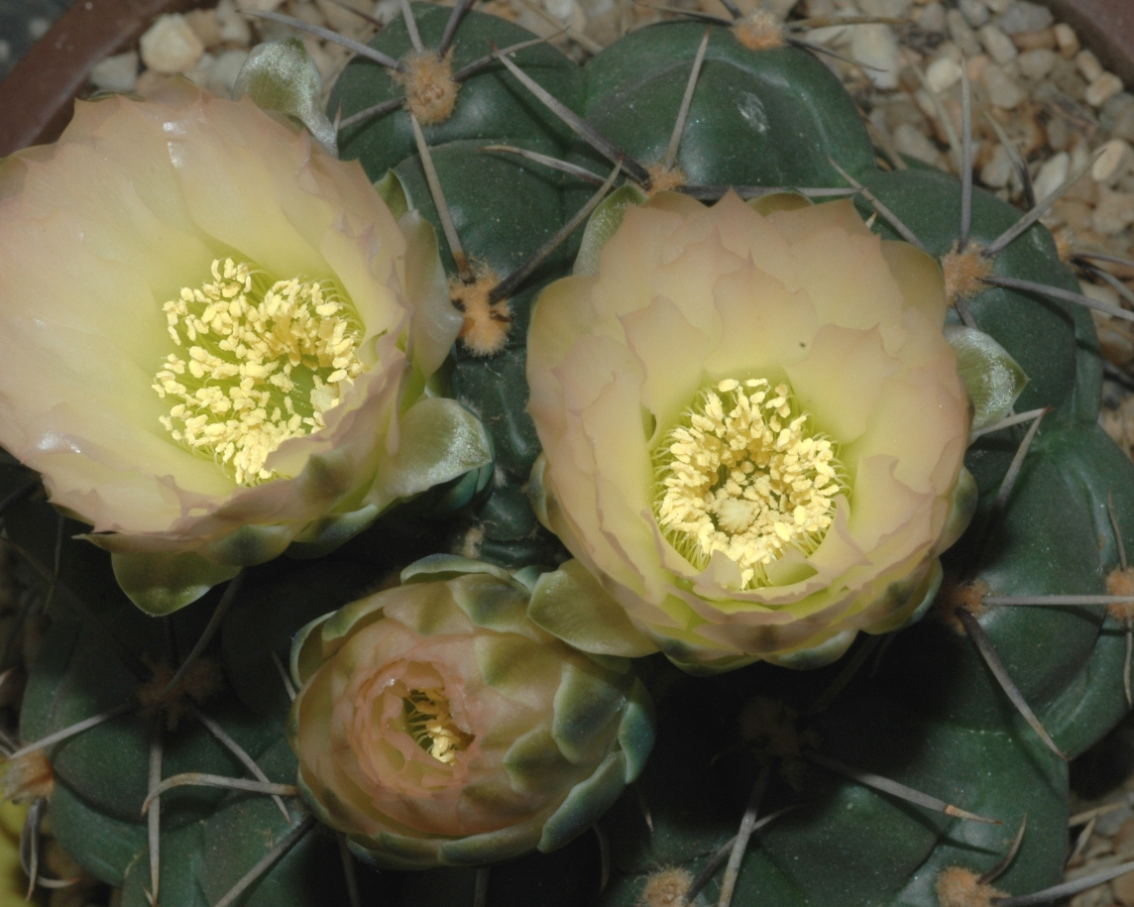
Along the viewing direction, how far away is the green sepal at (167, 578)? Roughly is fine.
I'd say 148mm.
